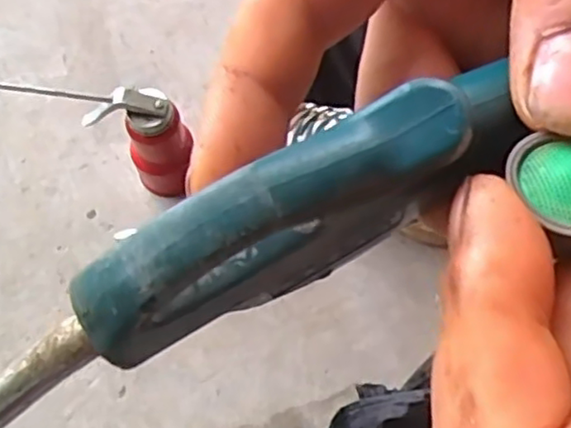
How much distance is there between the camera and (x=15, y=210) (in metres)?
0.67

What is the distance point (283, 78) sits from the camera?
5.12 inches

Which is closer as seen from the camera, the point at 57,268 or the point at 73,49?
the point at 57,268

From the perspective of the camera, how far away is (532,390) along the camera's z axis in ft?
0.30

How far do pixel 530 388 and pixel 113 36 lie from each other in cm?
72.0

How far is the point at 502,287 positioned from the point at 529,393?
1.5 cm

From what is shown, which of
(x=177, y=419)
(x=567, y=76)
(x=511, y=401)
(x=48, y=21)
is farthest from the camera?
(x=48, y=21)

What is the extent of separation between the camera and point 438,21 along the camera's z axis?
14.7cm

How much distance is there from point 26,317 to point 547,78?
2.047 ft

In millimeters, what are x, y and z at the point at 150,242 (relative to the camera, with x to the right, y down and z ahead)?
(-19, 4, 95)

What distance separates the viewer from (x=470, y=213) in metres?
0.10

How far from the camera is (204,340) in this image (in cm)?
62.9

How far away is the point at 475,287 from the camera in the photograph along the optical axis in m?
0.10

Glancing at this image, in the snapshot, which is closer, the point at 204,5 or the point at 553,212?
the point at 553,212

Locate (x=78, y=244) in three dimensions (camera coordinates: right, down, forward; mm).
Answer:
(-212, 31, 670)

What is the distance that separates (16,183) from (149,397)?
26.4 centimetres

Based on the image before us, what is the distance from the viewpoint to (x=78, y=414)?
611mm

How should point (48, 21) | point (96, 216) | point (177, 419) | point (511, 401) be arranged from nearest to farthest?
1. point (511, 401)
2. point (177, 419)
3. point (96, 216)
4. point (48, 21)

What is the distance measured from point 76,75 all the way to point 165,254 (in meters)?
0.68

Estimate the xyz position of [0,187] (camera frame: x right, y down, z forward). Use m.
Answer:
(-0.299, -0.028, 0.681)

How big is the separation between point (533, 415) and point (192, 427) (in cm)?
55.3

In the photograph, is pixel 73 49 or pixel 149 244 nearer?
pixel 149 244

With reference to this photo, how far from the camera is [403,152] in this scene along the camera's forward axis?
4.16 inches
